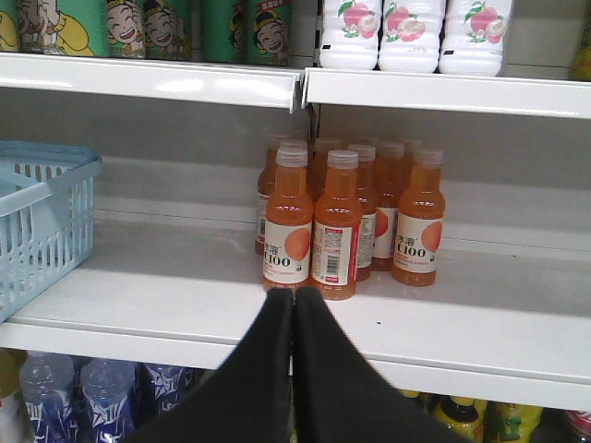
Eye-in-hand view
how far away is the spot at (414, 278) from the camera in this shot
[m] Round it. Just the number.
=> 0.66
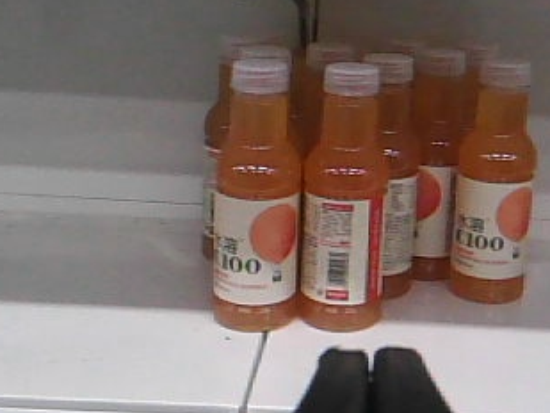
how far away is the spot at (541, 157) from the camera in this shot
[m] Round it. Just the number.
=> 0.84
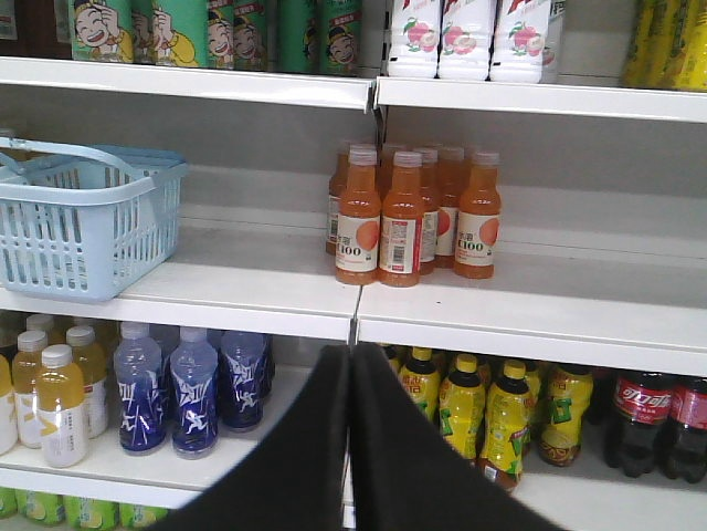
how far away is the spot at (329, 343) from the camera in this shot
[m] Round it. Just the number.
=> 1.11
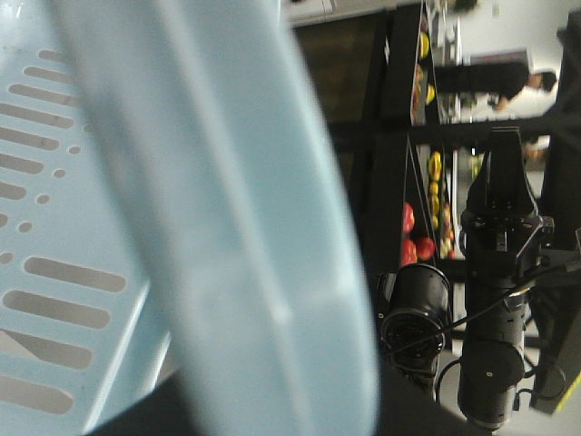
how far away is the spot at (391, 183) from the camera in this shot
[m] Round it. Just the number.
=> 1.41
